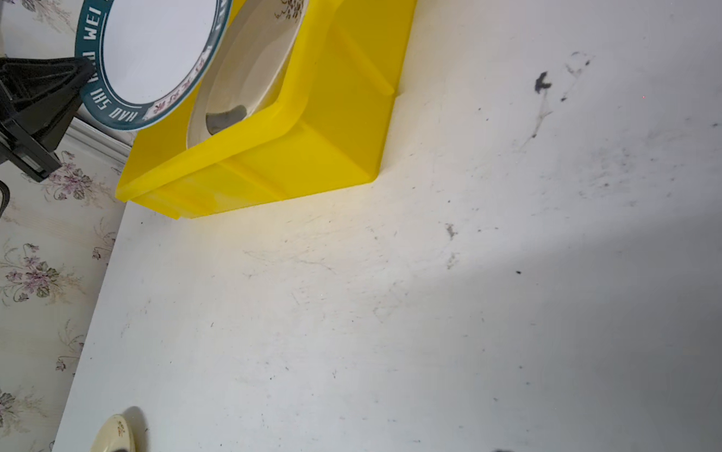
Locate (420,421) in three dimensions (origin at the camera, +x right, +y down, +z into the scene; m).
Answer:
(0.030, 0.096, 0.189)

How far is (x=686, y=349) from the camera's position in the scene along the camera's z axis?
0.146 m

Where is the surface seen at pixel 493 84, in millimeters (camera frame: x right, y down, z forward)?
(78, -80, 247)

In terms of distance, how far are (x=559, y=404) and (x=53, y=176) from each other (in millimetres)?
959

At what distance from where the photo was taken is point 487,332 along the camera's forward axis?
0.620 ft

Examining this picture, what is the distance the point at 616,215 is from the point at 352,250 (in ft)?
0.488

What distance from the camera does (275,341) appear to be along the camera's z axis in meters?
0.282

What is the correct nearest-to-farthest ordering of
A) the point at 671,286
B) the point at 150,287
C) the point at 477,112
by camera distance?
the point at 671,286 → the point at 477,112 → the point at 150,287

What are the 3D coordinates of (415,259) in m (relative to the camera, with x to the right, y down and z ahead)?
(0.032, 0.020, 0.231)

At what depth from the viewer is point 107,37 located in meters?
0.323

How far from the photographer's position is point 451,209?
230 mm

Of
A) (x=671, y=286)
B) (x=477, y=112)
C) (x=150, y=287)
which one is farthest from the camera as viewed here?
(x=150, y=287)

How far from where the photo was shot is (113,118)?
0.292m

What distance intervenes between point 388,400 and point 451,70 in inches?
8.21

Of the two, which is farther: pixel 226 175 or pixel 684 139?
pixel 226 175

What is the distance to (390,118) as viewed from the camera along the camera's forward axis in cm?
29.6

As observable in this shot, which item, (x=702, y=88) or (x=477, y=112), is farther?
(x=477, y=112)

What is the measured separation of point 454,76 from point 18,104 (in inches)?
13.16

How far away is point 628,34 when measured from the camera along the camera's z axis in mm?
207

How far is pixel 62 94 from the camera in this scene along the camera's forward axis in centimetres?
28.8

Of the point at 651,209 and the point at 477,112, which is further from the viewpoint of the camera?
the point at 477,112

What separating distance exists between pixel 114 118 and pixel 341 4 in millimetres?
207

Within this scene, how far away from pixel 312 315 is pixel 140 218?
0.559 m
